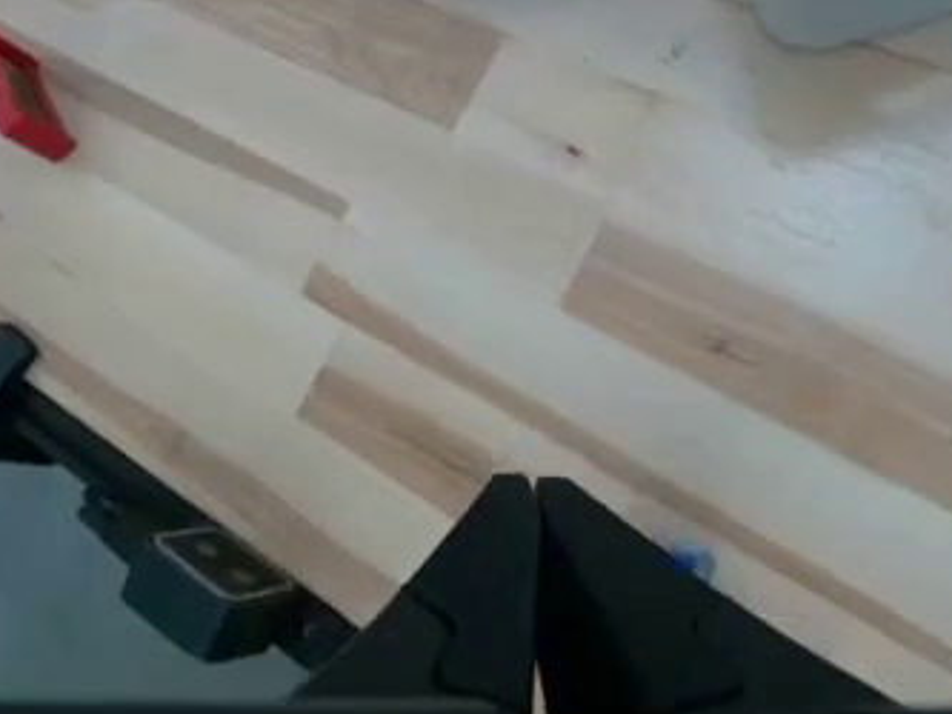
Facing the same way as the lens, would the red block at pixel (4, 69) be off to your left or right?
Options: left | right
left

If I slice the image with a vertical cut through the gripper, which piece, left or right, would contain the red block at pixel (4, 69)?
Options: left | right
left

